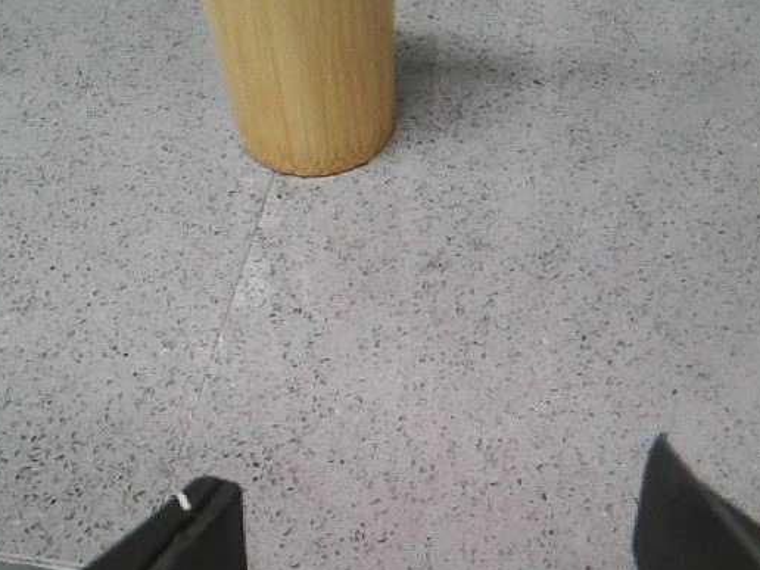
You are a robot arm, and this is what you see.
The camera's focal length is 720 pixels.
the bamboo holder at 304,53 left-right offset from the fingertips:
52 mm left
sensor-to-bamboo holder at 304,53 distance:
291 mm
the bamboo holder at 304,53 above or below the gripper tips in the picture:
above
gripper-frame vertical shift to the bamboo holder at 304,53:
70 mm up
